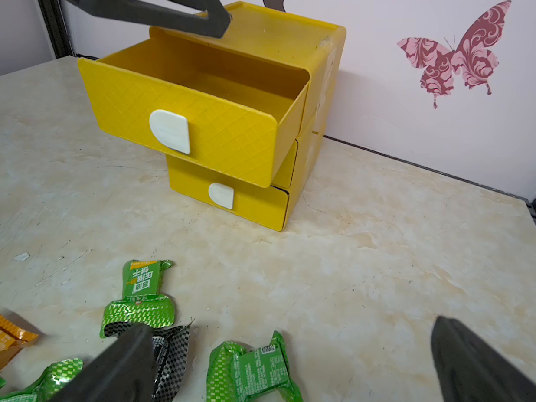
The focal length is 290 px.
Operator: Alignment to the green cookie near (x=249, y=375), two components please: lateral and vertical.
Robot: Approximately 4.4 cm left and 19.0 cm down.
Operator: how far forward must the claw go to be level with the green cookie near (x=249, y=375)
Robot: Approximately 10.0 cm.
